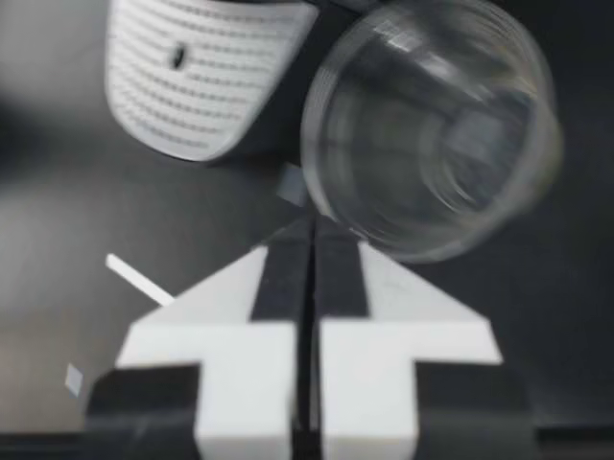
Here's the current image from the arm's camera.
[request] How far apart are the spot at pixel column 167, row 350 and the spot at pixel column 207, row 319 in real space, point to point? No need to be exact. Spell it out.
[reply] seven millimetres
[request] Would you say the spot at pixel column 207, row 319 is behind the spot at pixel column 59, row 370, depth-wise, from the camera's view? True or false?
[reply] false
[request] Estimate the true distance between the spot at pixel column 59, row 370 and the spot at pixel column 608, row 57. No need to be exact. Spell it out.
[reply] four hundred forty-six millimetres
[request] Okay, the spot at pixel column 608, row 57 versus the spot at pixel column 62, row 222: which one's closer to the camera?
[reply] the spot at pixel column 608, row 57
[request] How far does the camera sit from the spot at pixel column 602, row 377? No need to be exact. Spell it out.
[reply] two hundred thirty millimetres
